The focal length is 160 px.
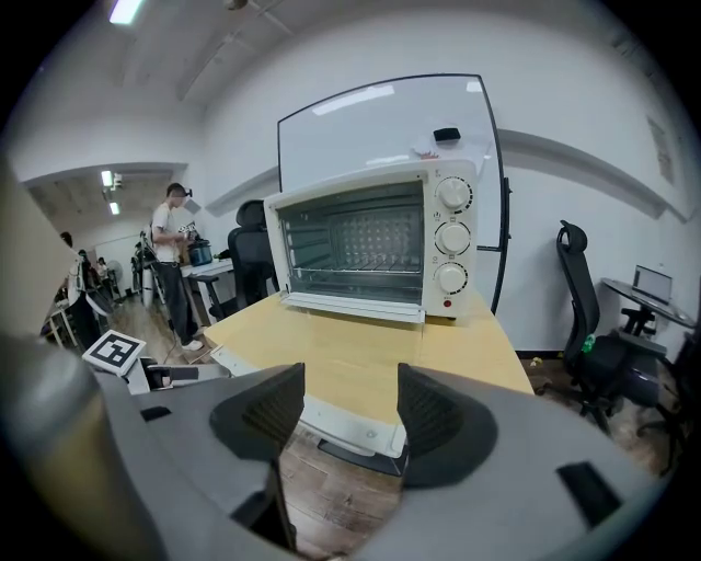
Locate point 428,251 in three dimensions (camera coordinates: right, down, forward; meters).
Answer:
(0.121, -0.049, 0.235)

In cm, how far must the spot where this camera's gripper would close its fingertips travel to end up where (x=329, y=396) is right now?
9.8

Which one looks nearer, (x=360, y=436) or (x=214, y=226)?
(x=360, y=436)

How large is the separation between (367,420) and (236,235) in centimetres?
100.8

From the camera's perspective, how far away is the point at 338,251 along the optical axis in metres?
0.58

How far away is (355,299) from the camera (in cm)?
33.5

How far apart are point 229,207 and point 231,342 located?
6.618 feet

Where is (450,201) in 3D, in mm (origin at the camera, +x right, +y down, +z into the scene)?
(137, -112, 191)

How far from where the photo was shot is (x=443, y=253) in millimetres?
224

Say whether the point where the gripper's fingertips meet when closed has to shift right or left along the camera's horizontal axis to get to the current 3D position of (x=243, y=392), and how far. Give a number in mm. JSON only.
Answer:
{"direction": "left", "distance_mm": 35}

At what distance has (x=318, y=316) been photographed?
0.36m

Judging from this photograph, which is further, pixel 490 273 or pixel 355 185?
pixel 490 273

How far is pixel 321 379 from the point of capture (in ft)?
0.63

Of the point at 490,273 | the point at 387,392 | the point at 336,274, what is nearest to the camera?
the point at 387,392

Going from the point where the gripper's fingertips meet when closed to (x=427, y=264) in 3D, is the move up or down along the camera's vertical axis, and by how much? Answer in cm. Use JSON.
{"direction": "up", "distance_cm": 8.2}

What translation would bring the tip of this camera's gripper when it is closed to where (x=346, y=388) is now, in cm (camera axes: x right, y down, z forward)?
(0.3, 7.2, 7.0)

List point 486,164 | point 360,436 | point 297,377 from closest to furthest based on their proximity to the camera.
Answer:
point 297,377
point 360,436
point 486,164

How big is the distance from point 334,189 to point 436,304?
26.3cm

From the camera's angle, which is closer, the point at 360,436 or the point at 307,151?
the point at 360,436

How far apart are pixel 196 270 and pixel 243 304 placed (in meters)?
0.69

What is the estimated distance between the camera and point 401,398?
0.290ft

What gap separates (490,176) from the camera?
0.49m

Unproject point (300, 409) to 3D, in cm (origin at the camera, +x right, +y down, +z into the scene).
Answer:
(-3.0, 7.8, 8.5)

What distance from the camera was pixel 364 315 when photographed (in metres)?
0.30

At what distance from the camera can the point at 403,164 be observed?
205mm

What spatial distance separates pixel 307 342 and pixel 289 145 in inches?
43.26

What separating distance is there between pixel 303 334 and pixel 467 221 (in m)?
0.32
